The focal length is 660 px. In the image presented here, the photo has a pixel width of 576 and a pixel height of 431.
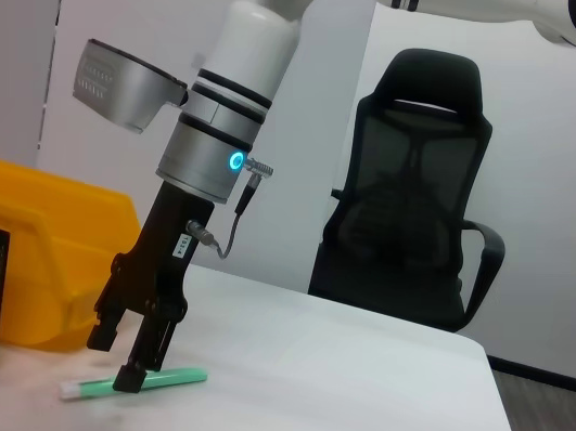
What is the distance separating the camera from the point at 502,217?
2707mm

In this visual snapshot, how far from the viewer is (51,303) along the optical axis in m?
0.523

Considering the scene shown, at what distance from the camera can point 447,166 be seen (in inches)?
90.95

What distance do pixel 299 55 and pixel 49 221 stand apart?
38.1cm

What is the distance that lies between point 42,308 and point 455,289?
6.218 feet

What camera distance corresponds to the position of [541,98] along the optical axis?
2.587 meters

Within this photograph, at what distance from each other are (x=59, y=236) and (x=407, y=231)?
1.787m

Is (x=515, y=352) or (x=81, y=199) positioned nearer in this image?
(x=81, y=199)

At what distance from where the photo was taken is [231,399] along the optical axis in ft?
1.763

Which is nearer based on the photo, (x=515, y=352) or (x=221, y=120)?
(x=221, y=120)

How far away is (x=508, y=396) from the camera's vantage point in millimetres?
2676

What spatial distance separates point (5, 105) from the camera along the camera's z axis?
0.802 meters

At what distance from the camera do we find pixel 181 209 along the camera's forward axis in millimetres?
457

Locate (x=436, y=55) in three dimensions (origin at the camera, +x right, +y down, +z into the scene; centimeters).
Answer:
(51.8, -55.9, 232.6)

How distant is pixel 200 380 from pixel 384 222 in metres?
1.836

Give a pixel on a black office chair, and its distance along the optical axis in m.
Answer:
[412, 240], 2.321 m

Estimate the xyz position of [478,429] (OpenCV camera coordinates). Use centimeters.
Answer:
(16.7, 18.8, 58.3)

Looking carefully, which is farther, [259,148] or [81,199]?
[259,148]
